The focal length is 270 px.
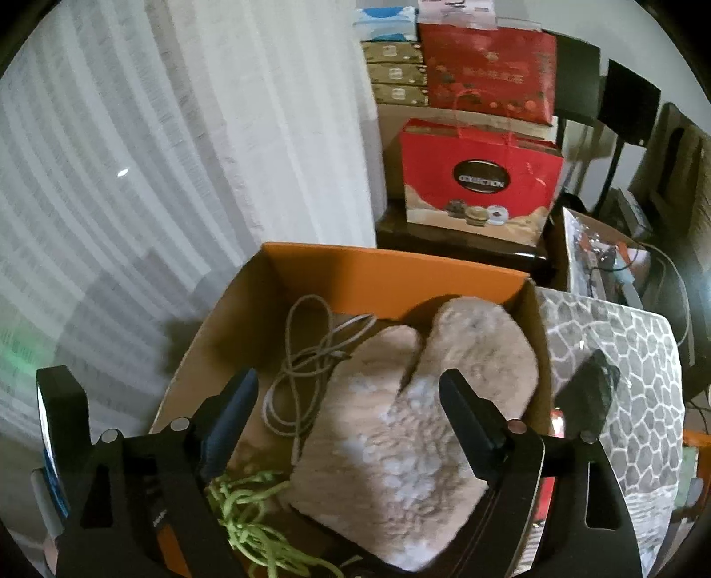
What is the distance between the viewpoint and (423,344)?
8.61 inches

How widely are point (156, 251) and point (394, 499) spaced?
1.276 ft

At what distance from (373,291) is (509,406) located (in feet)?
0.505

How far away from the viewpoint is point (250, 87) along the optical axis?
0.217 m

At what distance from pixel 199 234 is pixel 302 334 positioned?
0.663 feet

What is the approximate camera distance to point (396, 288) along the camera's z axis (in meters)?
0.236

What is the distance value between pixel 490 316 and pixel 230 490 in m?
0.269

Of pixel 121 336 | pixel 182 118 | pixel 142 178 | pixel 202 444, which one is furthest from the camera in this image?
pixel 121 336

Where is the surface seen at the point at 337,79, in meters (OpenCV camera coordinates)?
(-0.017, -0.306, 0.300)

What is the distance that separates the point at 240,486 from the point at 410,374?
0.635ft

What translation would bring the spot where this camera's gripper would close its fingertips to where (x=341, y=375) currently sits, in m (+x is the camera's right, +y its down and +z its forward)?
(-0.007, 0.031, 0.093)

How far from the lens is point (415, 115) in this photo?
48.6cm

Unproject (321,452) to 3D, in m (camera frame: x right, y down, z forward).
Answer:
(-0.022, 0.121, 0.185)

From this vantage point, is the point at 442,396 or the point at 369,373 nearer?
the point at 442,396

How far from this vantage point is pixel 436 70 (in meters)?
0.394

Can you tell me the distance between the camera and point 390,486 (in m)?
0.162

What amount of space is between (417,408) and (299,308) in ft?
0.587

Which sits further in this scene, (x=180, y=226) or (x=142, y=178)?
(x=180, y=226)

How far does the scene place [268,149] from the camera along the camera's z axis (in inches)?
11.30

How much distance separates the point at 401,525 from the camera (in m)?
0.136

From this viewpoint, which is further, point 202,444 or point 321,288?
point 321,288

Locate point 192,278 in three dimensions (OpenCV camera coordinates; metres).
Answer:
(-0.247, -0.026, 0.380)

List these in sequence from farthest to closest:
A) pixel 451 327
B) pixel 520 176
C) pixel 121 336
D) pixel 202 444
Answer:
1. pixel 520 176
2. pixel 121 336
3. pixel 451 327
4. pixel 202 444

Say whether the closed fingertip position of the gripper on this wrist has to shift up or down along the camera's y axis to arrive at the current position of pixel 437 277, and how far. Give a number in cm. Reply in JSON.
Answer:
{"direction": "up", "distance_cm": 5.0}

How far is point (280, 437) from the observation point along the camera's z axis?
22.6 centimetres

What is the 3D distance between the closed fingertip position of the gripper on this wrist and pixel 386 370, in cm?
9.5

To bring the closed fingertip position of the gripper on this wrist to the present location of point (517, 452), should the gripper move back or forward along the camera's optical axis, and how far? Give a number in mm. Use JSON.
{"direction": "back", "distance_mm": 74}
